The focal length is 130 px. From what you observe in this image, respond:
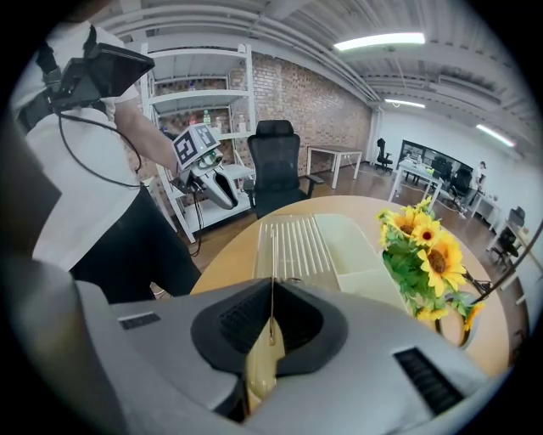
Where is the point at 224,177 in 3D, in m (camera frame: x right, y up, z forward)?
(-0.119, 0.097, 0.298)

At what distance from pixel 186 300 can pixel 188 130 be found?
287 millimetres

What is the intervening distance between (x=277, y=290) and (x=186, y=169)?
285 mm

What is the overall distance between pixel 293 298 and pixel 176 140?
0.34 metres

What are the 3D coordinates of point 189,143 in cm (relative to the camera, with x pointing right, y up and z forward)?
(-16.6, 14.8, 20.9)

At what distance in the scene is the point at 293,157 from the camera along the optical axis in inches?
40.68

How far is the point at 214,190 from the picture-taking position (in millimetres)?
263

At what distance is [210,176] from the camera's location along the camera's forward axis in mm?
265

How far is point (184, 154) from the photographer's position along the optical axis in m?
0.22

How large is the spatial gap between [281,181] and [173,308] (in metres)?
1.10

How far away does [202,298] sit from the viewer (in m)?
0.06

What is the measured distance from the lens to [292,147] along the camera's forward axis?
39.43 inches

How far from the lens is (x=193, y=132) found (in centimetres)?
20.1

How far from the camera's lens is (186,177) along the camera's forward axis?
0.801ft
